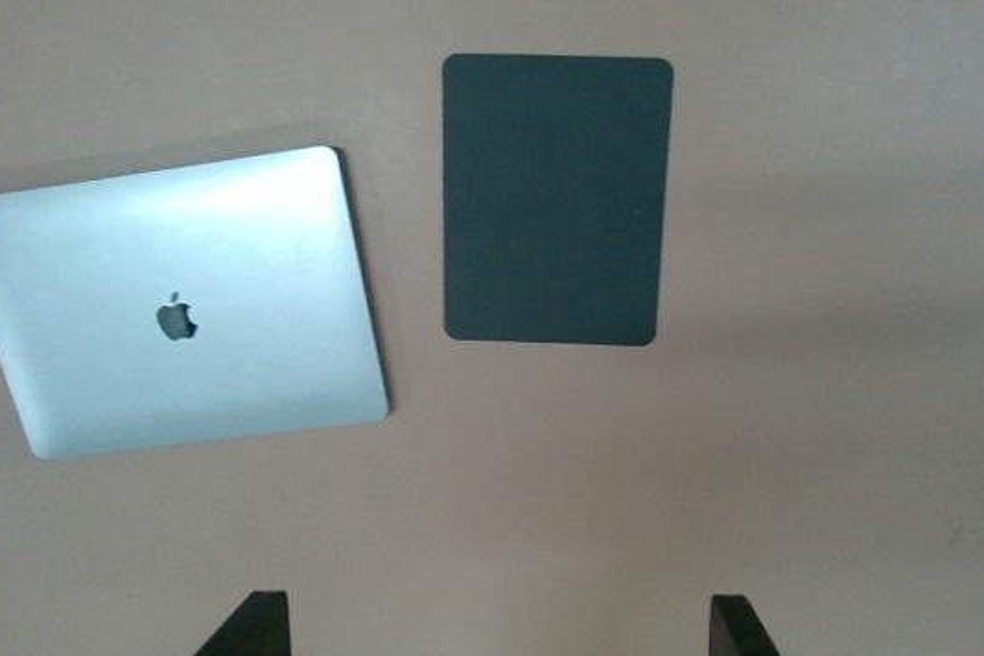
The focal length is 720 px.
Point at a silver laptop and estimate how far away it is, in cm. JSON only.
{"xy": [172, 306], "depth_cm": 55.4}
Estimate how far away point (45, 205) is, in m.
0.538
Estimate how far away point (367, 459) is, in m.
0.592
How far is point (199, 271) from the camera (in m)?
0.545
